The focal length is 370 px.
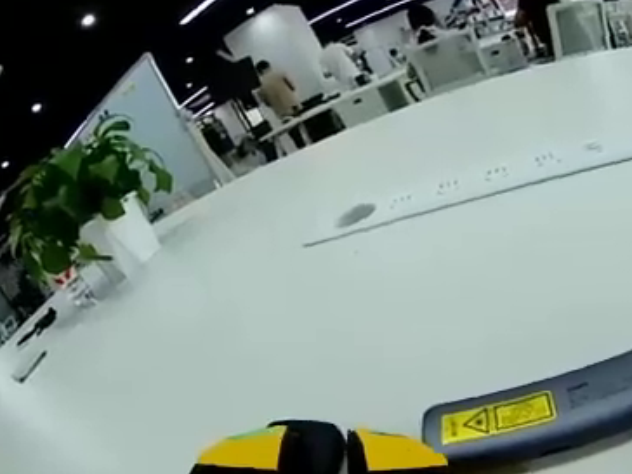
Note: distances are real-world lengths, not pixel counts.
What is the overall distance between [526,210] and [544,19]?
223.3 centimetres

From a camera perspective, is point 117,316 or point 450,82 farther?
point 450,82

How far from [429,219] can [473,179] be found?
0.061 metres

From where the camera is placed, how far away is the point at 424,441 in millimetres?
94

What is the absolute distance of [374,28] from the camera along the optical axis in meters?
5.500

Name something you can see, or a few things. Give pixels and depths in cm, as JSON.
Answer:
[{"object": "grey laser pointer", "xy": [612, 381], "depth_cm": 7.3}, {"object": "recessed socket strip", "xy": [473, 181], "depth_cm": 27.1}]

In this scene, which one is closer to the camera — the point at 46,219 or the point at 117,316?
the point at 117,316

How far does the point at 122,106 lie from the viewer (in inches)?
54.09

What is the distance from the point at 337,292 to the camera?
22.4 cm

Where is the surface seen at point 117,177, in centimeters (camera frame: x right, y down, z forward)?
(-35.0, -11.1, 57.4)

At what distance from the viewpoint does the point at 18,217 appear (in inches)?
20.62

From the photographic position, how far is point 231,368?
20.3 centimetres

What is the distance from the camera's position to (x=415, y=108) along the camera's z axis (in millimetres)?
728

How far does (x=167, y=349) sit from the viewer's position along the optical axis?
26.7 cm

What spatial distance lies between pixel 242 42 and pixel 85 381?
5.959 metres

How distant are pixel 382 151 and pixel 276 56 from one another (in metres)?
5.513

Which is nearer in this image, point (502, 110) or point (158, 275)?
point (502, 110)

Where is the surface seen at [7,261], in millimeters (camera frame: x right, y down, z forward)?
(-4504, 236, 3940)
